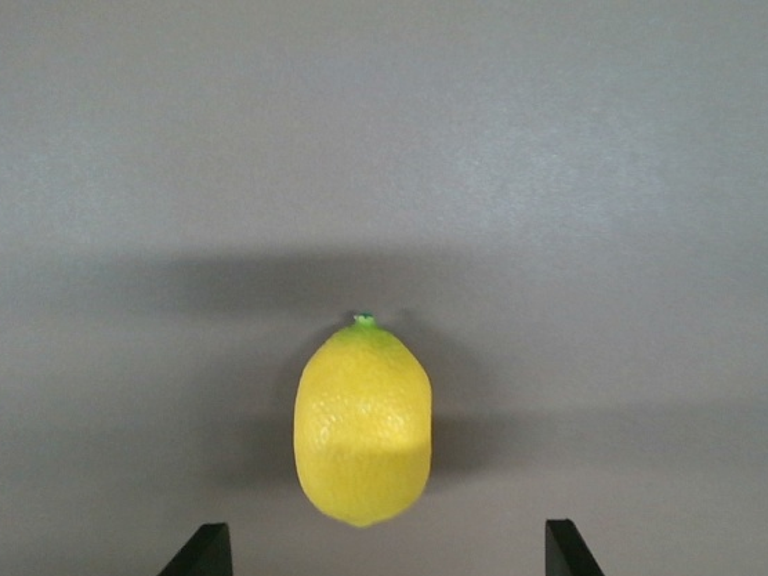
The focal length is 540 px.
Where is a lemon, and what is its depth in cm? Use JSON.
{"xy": [361, 442], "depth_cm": 21.3}
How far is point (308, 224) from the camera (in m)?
0.249
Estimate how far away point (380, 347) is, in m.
0.229
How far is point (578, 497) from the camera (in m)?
0.277
